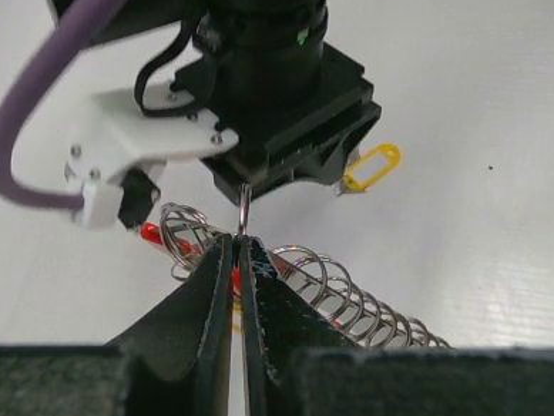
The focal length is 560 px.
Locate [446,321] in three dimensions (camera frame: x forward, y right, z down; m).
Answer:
(0.376, 0.111, 0.074)

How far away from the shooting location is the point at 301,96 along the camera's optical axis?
273mm

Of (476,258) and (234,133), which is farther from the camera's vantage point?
(476,258)

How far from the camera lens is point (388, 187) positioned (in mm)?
427

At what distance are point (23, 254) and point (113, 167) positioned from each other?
0.33 meters

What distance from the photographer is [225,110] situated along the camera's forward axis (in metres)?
0.27

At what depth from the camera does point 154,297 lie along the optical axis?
0.45 metres

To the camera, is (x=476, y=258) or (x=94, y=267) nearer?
(x=476, y=258)

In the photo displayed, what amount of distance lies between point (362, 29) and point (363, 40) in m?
0.01

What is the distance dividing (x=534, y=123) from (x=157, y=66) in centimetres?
29.1

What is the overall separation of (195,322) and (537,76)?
0.41 metres

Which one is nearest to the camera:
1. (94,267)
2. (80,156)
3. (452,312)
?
(80,156)

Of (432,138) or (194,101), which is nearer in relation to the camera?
(194,101)

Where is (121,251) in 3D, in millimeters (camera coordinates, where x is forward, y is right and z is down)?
(480, -135, 38)

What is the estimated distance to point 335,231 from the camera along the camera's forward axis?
1.398 ft

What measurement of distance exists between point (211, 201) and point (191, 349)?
39.8 cm

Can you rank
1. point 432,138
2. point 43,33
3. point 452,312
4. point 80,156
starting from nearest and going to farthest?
point 80,156 < point 452,312 < point 432,138 < point 43,33

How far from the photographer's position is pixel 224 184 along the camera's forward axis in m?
0.28

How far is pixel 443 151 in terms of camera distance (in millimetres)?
425

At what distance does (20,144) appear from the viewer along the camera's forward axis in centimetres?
57.3

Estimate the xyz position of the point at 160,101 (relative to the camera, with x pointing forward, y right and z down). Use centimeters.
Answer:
(26.7, -5.7, -5.1)

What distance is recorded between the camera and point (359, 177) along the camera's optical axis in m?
0.44
